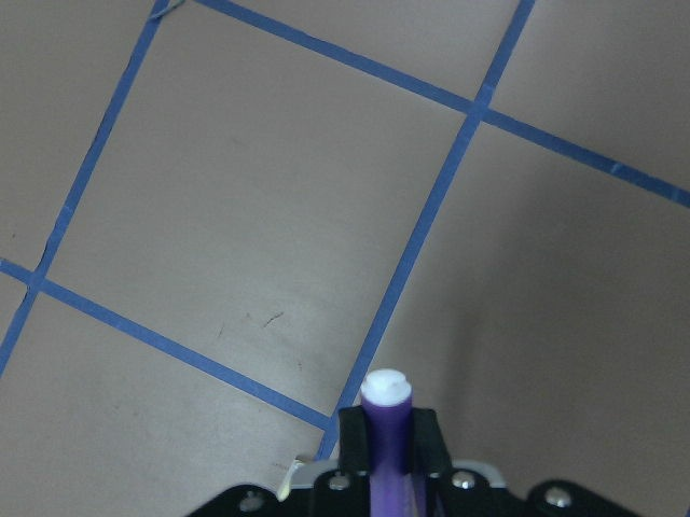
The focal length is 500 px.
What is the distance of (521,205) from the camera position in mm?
340

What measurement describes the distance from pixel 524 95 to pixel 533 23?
0.050 metres

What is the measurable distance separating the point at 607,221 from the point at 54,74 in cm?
40.8

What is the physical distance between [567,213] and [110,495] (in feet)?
1.239

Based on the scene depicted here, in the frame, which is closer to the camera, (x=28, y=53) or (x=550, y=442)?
(x=550, y=442)

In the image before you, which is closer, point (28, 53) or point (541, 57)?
point (541, 57)

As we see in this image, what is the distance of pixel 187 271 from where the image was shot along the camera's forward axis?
14.06 inches

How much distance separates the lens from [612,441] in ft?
1.091

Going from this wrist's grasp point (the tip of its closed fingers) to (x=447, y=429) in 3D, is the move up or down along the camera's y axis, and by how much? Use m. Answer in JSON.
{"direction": "down", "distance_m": 0.058}

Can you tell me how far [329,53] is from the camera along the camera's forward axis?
1.157 ft

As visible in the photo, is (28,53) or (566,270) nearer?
(566,270)

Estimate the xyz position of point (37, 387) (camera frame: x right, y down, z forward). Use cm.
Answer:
(-22.7, 9.3, 36.4)

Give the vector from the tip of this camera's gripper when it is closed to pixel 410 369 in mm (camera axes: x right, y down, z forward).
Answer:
(30, 18, 184)

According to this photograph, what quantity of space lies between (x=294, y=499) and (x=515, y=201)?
281 millimetres

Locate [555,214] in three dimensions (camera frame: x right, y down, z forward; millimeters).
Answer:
(141, -31, 338)

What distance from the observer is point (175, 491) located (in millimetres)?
355

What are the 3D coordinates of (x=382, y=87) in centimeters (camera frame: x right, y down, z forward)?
(2.4, -12.1, 34.9)

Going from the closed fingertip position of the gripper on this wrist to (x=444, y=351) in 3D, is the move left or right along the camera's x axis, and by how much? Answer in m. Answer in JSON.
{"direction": "right", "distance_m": 0.054}

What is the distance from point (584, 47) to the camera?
0.339 m

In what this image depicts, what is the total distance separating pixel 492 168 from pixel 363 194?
0.293ft

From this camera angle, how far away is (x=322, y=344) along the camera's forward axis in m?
0.349

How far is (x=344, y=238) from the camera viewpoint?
34.9 centimetres

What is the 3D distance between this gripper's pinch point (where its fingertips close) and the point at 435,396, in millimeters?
191

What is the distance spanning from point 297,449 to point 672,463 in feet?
0.823

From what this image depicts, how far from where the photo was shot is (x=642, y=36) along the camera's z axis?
33.6 centimetres
